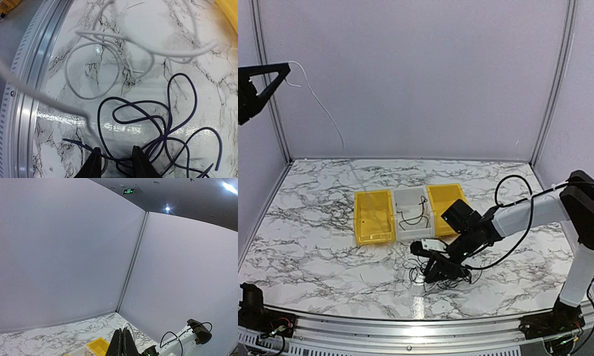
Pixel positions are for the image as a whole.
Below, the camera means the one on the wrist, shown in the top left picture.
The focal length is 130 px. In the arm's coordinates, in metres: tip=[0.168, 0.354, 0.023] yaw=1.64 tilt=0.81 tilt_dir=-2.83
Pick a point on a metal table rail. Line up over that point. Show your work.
Metal table rail: at (34, 74)
Where the gripper would land: (121, 150)
Error right in the picture ≈ -0.135 m
Error up in the picture ≈ 0.096 m
Picture right, in the arm's axes = (cos(yaw), sin(yaw)) = (cos(1.64), sin(1.64)) = (-0.069, 0.998)
Picture up, in the arm's axes = (-sin(yaw), cos(yaw)) = (-0.998, -0.069)
Move = error right × picture right + error up × picture up = -0.135 × (-0.069, 0.998) + 0.096 × (-0.998, -0.069) = (-0.086, -0.141) m
New position = tip + move = (0.168, 0.354) + (-0.086, -0.141) = (0.082, 0.213) m
Length of the move = √((-0.086)² + (-0.141)²) = 0.165 m
Lined up before moving (within 0.02 m)? 0.165 ≥ 0.02, so no
